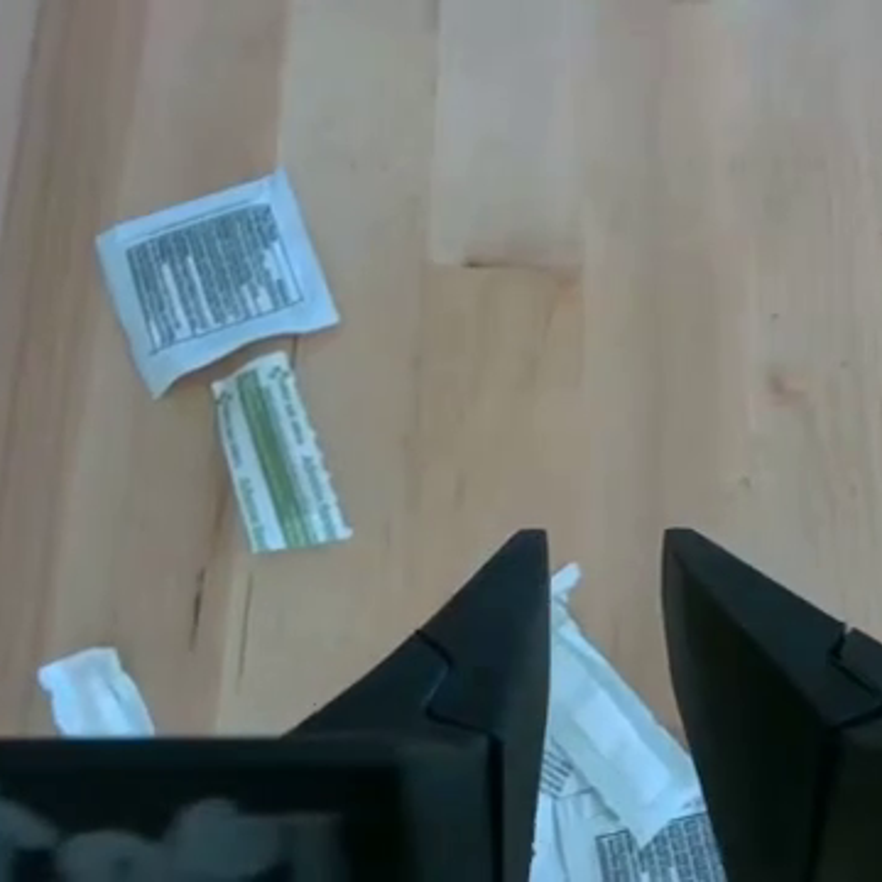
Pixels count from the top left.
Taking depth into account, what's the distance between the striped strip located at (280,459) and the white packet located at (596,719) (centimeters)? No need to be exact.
10 centimeters
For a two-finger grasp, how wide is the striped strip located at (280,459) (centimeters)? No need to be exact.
2 centimeters
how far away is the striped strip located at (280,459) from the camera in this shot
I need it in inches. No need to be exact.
8 inches
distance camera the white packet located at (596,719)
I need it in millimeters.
192 millimeters
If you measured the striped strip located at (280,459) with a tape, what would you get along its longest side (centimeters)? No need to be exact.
5 centimeters
